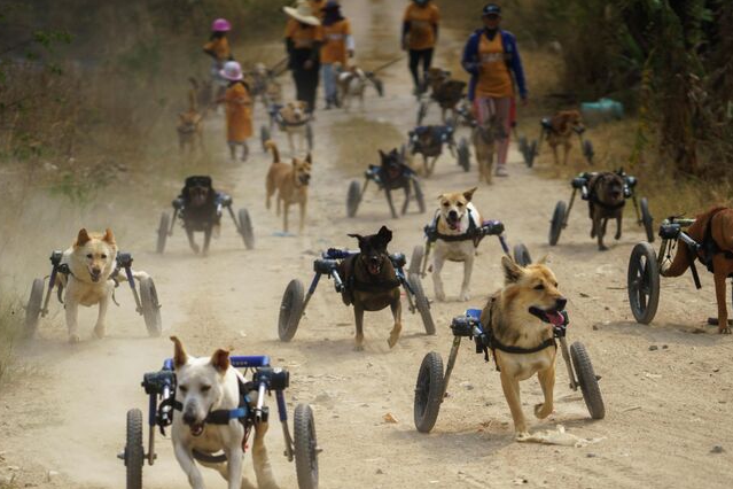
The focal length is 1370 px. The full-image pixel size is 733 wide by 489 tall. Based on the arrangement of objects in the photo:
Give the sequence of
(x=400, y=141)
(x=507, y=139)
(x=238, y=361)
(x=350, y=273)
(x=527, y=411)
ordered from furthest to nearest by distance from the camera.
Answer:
(x=400, y=141)
(x=507, y=139)
(x=350, y=273)
(x=527, y=411)
(x=238, y=361)

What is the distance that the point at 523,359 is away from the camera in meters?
8.95

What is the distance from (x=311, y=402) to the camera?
33.6 ft

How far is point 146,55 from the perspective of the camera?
110 ft

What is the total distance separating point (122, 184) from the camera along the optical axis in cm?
2150

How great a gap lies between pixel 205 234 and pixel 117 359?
5815 millimetres

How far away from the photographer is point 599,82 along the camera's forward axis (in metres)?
30.5

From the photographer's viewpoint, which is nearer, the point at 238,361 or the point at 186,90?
the point at 238,361

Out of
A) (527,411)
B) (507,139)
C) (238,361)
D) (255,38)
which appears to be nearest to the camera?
(238,361)

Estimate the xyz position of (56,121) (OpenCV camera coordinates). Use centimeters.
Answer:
(-492, -196, 2183)

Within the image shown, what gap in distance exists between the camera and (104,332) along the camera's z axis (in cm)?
1258

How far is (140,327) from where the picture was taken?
13067 millimetres

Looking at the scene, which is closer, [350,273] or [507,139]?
[350,273]

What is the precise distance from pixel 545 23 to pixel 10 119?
20804 mm

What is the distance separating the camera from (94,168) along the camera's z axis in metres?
21.4

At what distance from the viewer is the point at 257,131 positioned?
30.2m

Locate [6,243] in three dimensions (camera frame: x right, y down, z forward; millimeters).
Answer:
(-3820, -6, 14556)

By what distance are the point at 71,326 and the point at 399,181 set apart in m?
8.37

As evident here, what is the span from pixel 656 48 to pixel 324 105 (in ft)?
48.5

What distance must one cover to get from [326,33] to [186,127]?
622 centimetres

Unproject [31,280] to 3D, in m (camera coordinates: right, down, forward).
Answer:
(-3.49, 0.38, 14.29)

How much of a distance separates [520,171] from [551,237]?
272 inches

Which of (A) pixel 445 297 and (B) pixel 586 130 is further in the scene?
(B) pixel 586 130
